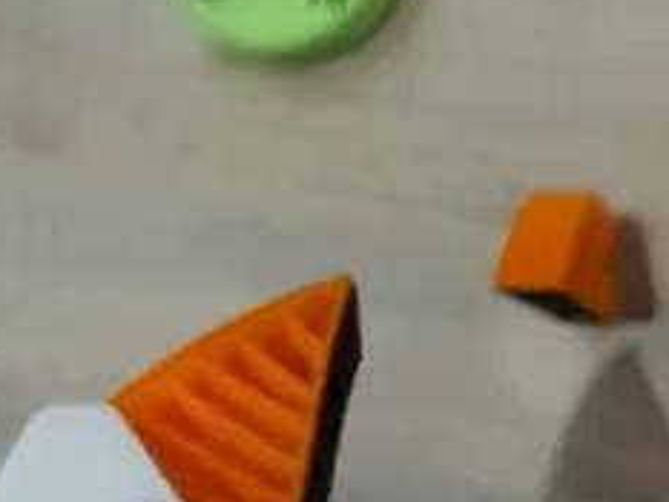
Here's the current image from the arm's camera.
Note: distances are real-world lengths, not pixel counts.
Give an estimate of the distance between the point at (294, 84) and the point at (368, 239).
Roughly 7.1 cm
Give an estimate of the distance between the point at (567, 202) and the point at (366, 400).
Roughly 11.6 cm
Can you tell me whether the point at (567, 202) or the point at (535, 121) is closer to the camera?
The point at (567, 202)
I need to know which of the point at (38, 96) and the point at (368, 239) is farther from the camera.
The point at (38, 96)
How far back from the lens is the point at (409, 210)?
Roughly 39.1 cm
